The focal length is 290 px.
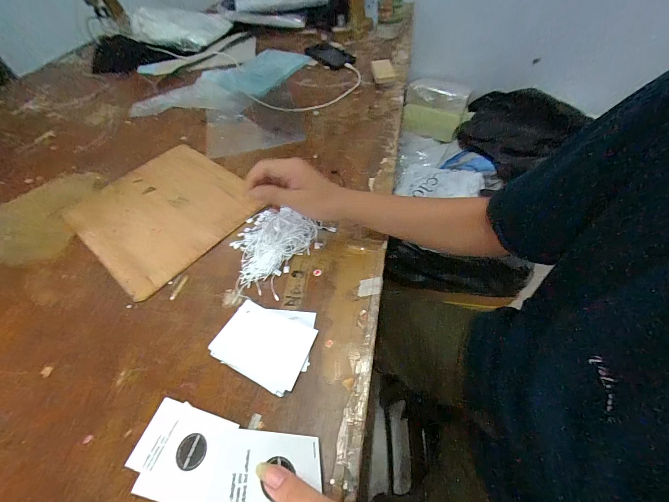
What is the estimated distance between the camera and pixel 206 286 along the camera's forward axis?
15.64 inches

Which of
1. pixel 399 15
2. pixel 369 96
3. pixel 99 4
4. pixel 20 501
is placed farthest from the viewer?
pixel 99 4

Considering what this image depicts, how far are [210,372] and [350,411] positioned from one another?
161 millimetres

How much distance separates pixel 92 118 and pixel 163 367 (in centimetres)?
70.9

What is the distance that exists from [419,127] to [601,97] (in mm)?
697

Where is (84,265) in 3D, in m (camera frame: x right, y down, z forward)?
(-0.370, 0.021, 0.428)

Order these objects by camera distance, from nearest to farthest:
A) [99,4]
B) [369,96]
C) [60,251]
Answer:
1. [60,251]
2. [369,96]
3. [99,4]

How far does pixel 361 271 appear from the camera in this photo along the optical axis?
0.39m

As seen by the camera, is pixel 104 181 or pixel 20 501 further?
pixel 104 181

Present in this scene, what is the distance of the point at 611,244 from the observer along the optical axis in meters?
0.35

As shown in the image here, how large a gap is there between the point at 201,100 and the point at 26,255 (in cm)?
47.6

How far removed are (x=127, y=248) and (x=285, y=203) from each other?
282 millimetres

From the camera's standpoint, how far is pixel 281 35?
0.93m

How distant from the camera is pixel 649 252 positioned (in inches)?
13.26

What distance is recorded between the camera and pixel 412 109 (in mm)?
1085

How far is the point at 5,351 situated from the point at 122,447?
22.5 centimetres

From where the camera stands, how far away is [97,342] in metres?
0.36

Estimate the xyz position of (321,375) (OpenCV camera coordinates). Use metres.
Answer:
(-0.014, 0.136, 0.315)

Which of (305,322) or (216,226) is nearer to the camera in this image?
(305,322)

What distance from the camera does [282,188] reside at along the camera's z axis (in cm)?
34.1

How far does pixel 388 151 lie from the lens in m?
0.55

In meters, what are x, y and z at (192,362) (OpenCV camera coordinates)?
(-0.165, 0.129, 0.335)
